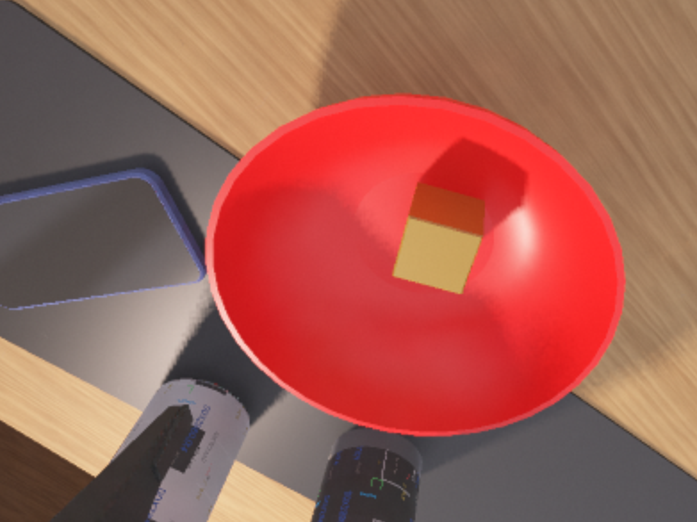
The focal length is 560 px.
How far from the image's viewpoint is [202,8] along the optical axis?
24.8 cm

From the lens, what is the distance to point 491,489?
0.392 m

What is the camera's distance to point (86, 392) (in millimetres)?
423

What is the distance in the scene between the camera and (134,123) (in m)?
0.286

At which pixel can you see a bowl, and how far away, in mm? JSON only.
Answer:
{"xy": [389, 334], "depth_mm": 309}

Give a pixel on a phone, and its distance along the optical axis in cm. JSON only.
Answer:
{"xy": [75, 241], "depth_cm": 32.7}

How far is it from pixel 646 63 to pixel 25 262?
33.8 centimetres

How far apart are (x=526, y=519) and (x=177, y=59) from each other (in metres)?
0.379

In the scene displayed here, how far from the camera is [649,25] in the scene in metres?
0.208

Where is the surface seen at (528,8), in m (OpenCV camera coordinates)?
(0.072, -0.101, 0.216)

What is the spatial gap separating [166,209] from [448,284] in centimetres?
15.0

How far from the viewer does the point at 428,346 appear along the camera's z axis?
1.001ft

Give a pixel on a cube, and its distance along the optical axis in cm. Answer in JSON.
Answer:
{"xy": [441, 237], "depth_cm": 23.9}

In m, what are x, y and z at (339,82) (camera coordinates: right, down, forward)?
(-0.003, -0.079, 0.252)

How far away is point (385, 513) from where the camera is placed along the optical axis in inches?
13.11

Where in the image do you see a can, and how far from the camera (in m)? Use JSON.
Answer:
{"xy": [188, 474], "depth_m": 0.333}

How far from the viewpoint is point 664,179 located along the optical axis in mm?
240
